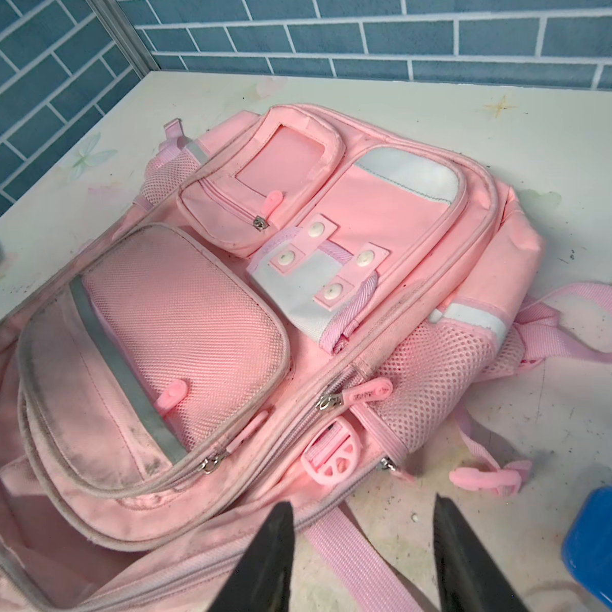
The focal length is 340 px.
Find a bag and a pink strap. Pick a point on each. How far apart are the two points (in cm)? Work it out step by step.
Bag: pixel (255, 345), depth ≈ 21.8 cm
Pink strap: pixel (347, 551), depth ≈ 21.5 cm
Offset in the image plane ≈ 13.3 cm
Depth offset = 21.8 − 21.5 = 0.3 cm
Straight-line distance = √(offset in the image plane² + depth offset²) = √(13.3² + 0.3²) = 13.3 cm
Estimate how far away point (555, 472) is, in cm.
20.9
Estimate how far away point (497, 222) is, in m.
0.236
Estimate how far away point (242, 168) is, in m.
0.353
